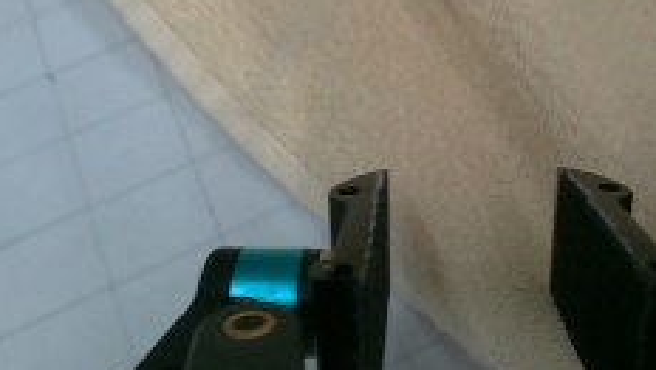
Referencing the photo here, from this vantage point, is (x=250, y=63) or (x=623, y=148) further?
(x=250, y=63)

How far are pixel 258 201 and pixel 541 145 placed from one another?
0.060 meters

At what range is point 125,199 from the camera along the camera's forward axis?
0.460 ft

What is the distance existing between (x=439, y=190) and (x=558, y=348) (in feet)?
0.122

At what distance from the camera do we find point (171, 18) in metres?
0.160

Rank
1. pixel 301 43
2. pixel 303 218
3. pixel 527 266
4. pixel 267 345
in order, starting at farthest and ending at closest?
pixel 301 43, pixel 303 218, pixel 527 266, pixel 267 345

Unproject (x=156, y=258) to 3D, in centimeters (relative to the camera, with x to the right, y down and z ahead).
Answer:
(-3.5, 1.5, 13.3)

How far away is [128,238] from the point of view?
136 millimetres

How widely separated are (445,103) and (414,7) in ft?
0.114

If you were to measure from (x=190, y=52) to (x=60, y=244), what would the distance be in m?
0.053

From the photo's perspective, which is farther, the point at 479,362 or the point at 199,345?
the point at 479,362

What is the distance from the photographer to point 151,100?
150 mm

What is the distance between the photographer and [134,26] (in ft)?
0.528

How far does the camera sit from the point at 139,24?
0.161m

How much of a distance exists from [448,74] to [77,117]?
0.283ft

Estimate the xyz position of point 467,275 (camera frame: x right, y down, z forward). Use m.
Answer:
(0.026, 0.017, 0.111)

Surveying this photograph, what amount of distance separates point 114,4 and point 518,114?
0.349 feet

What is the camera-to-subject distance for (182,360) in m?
0.073

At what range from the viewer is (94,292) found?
0.132 m

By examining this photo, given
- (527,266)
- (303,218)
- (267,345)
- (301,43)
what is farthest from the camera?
(301,43)

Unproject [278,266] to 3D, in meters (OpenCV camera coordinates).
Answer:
(-0.006, 0.011, 0.082)

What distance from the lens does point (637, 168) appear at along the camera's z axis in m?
0.114

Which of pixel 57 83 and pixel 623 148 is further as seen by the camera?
pixel 57 83
